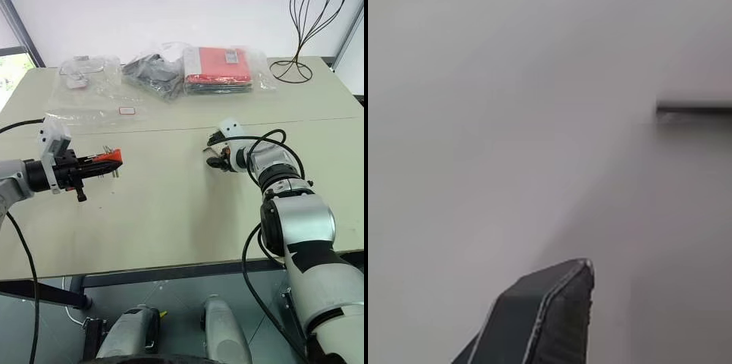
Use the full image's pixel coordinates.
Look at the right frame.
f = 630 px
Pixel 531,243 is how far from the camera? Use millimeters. About 117 millimeters.
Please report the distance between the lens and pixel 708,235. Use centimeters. About 11.0 centimeters.
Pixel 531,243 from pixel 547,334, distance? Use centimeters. About 4.6 centimeters.
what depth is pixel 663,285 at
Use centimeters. About 10.7 centimeters.
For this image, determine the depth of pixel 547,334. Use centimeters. About 7.1 centimeters.
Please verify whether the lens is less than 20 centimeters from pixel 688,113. Yep.
